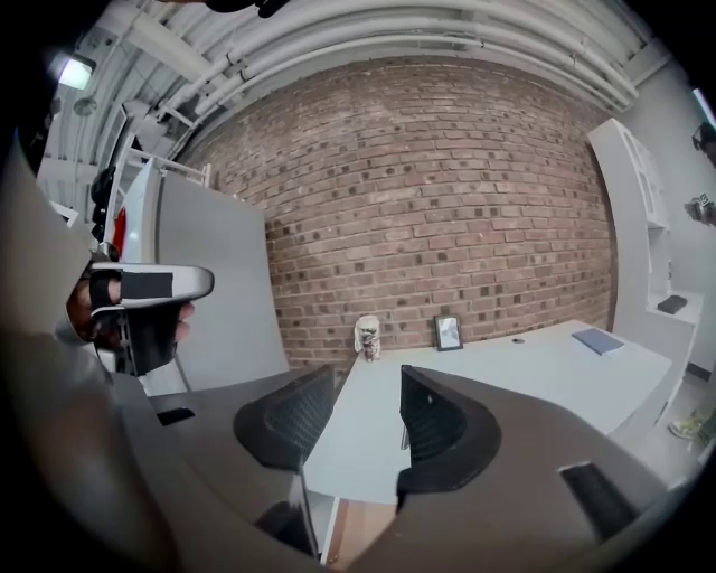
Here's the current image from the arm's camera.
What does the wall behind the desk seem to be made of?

It seems to be made of brick.

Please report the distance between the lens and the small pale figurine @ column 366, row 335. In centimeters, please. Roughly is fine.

64cm

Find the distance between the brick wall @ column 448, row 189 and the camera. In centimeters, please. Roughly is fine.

64cm

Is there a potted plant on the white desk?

No, there isn't.

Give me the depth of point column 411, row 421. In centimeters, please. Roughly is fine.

9cm

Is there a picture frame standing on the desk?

Yes, there is.

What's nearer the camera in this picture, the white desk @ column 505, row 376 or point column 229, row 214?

the white desk @ column 505, row 376

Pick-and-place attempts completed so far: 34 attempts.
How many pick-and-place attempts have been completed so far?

So far, 34 attempts have been completed.

